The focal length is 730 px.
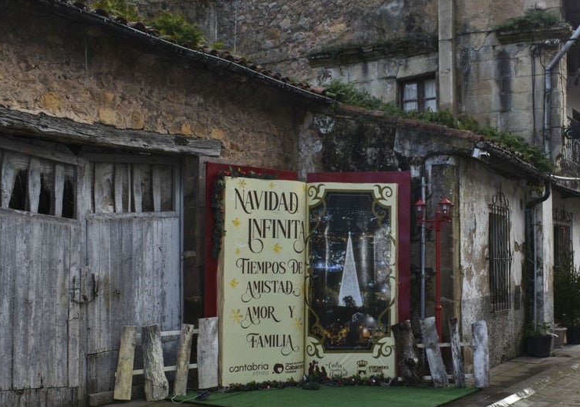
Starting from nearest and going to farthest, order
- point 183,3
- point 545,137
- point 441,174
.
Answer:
point 441,174
point 545,137
point 183,3

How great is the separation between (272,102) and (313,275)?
7.63 feet

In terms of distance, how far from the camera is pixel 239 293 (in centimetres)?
786

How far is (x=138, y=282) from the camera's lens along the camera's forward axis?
25.2 ft

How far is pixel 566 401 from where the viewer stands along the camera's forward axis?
303 inches

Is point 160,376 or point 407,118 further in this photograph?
point 407,118

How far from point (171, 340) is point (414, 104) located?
740 centimetres

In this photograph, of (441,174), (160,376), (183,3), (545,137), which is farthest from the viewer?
(183,3)

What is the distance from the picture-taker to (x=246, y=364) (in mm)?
7837

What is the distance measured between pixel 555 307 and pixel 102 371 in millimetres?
8240

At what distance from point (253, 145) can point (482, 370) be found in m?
3.75

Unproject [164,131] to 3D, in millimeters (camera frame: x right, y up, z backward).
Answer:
(-1299, 748, -7715)

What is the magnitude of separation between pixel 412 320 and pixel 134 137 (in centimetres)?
392

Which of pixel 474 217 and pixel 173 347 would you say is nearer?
pixel 173 347

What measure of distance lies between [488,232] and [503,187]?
3.29 feet

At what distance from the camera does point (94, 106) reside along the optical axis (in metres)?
7.00

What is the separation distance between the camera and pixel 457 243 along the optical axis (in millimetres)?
8901

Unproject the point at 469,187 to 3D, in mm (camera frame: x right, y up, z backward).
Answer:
(2322, 207, -9375)

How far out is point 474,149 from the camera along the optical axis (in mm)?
8545

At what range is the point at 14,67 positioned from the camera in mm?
6301

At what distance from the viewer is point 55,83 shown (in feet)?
21.8

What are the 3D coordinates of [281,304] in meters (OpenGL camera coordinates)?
(-0.10, -1.12, -8.12)
